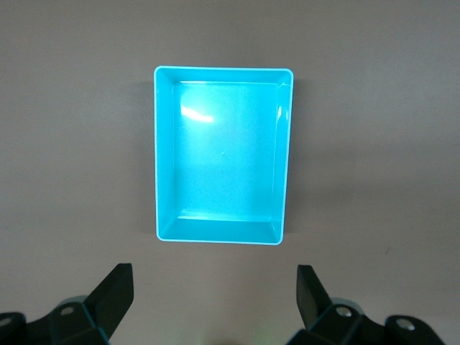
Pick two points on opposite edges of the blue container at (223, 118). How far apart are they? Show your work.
Physical span ≈ 24.6 cm
Edges: (155, 154), (287, 156)
Span in pixels = √((287 − 155)² + (156 − 154)²) = 132 px
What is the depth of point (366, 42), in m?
0.561
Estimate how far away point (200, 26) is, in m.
0.559
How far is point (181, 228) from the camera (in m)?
0.590
